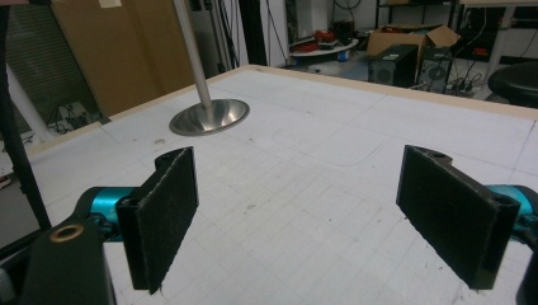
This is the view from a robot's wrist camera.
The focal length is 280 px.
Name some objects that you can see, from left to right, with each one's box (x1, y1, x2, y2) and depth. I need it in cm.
cardboard box: [52, 0, 194, 117], 165.3 cm
metal pole stand: [169, 0, 250, 136], 48.4 cm
cardboard box: [367, 24, 459, 62], 228.7 cm
black computer tower: [368, 44, 417, 88], 164.0 cm
black computer tower: [417, 47, 453, 93], 162.8 cm
metal pole stand: [473, 5, 515, 100], 169.3 cm
black round stool: [489, 62, 538, 108], 93.4 cm

